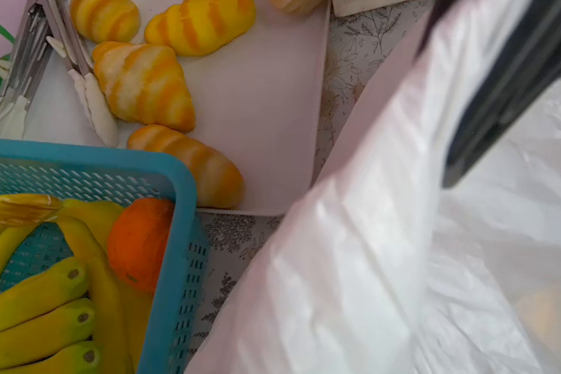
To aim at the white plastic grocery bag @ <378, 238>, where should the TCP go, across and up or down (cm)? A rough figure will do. 1 centimetre right and 5 centimetres up
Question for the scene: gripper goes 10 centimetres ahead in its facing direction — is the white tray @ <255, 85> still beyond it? yes
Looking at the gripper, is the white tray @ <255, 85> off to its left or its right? left
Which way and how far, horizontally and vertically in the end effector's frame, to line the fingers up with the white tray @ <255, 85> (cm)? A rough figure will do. 5 centimetres left; 4 centimetres down
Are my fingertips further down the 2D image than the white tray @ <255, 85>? yes
